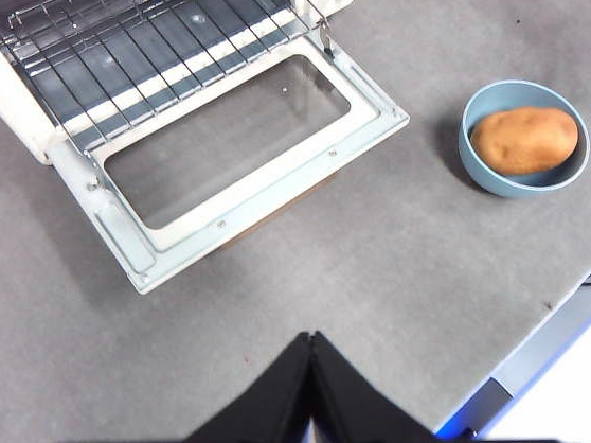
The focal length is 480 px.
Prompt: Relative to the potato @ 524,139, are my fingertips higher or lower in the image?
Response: In the image, the fingertips appear lower than the potato @ 524,139.

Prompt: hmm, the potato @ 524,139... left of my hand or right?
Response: Going by the photo, right.

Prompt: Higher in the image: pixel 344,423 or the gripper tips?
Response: In the image, the gripper tips appear higher than pixel 344,423.

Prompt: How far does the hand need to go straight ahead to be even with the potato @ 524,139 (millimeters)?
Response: 355mm forward.

